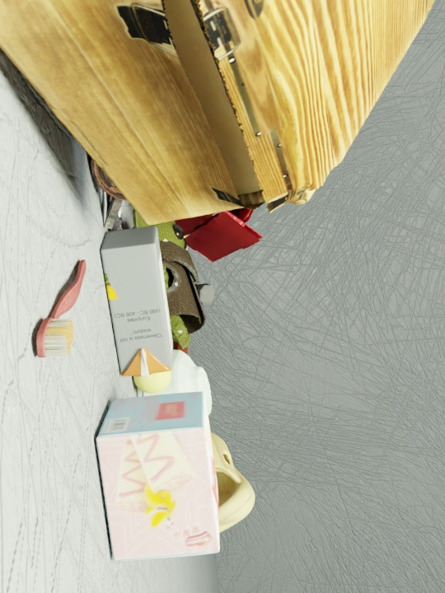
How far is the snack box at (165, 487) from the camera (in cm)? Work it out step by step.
Edge pixels: (157, 395), (157, 558)
True size ≈ 12.2 cm
Apparent size = 558 − 395 = 163 px
Focal length ≈ 760 px
Depth = focal length × true size ÷ apparent size = 760 × 12.2 ÷ 163 = 56.9 cm
